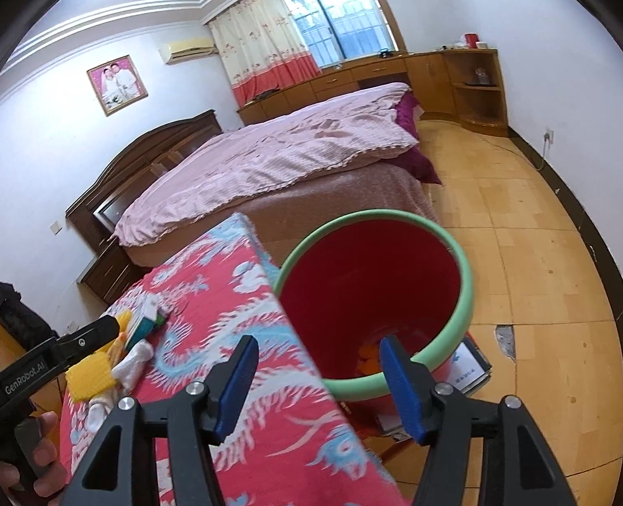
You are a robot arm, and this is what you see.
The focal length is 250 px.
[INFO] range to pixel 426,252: 0.30 m
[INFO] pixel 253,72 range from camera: 2.71 m
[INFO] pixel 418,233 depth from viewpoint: 0.30 m
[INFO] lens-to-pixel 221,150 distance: 1.95 m
